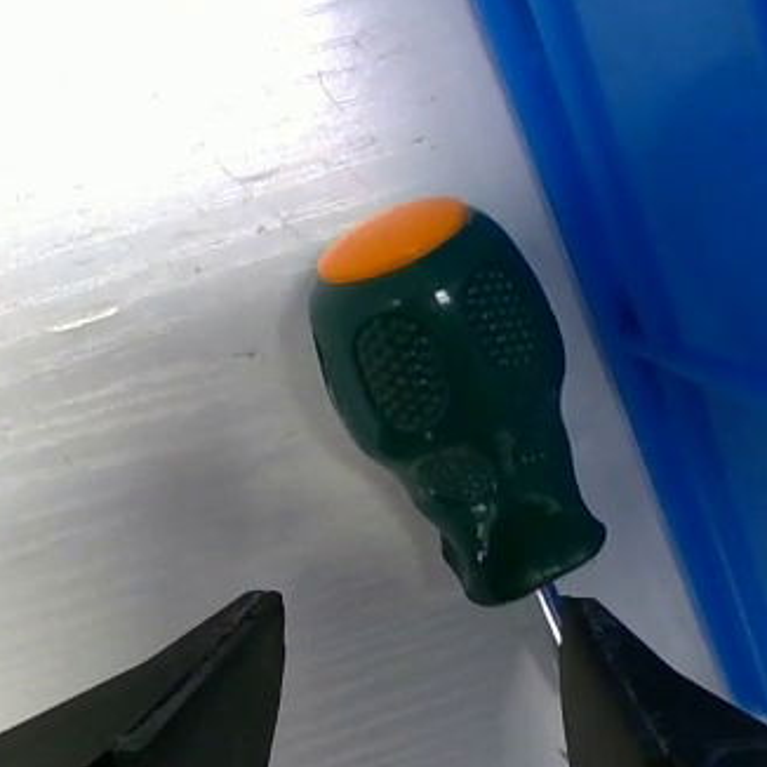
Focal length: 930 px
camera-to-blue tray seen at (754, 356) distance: 11 cm
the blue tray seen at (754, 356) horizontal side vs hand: right
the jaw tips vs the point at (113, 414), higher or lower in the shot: lower
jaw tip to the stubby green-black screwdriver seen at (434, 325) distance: 5 cm
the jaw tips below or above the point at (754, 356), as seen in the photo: below
